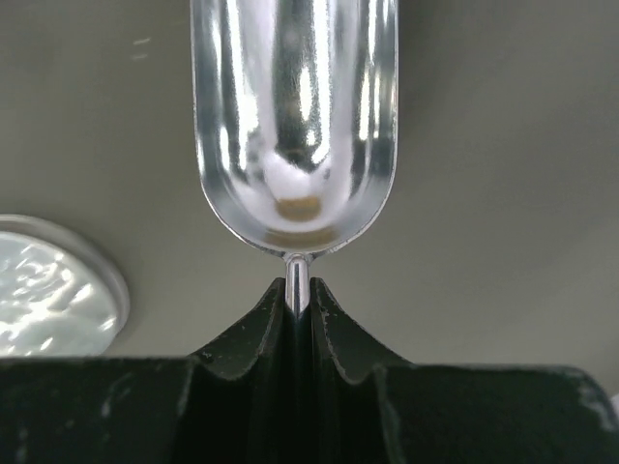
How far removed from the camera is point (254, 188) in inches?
4.76

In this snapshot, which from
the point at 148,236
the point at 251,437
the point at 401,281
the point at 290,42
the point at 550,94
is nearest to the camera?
the point at 251,437

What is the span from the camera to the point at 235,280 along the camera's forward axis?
19.0 cm

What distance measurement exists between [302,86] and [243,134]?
0.078ft

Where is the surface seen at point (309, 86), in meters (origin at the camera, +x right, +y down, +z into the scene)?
(0.000, -0.045, 0.115)

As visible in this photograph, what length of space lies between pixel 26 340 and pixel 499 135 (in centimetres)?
24.8

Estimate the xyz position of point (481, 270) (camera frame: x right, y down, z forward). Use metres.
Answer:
(0.089, 0.018, 0.195)

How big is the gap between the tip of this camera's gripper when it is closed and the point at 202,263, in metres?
0.059

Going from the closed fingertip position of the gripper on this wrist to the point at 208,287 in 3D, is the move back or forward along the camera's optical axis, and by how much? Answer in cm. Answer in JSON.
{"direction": "forward", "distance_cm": 4.2}

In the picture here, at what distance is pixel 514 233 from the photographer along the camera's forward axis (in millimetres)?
185

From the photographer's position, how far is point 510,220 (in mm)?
181

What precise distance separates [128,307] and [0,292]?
5.7cm

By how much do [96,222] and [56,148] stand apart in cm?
3.5

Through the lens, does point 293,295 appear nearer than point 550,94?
Yes

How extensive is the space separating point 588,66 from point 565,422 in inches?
6.53

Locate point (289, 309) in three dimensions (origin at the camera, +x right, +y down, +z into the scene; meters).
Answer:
(-0.006, 0.022, 0.113)

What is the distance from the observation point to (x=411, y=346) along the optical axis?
222 millimetres

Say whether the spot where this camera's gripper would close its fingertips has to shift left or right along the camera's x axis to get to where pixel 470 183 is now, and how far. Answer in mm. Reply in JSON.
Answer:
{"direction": "right", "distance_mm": 76}

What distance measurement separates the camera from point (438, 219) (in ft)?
0.585

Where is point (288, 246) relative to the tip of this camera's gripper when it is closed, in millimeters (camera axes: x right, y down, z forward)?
(-3, -16, -29)

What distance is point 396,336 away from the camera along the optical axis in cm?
21.7

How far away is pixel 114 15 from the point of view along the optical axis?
0.422ft

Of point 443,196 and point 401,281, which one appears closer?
point 443,196

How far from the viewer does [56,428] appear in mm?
30

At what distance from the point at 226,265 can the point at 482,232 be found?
12.5cm

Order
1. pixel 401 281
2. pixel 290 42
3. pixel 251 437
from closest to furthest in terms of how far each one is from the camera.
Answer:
pixel 251 437, pixel 290 42, pixel 401 281
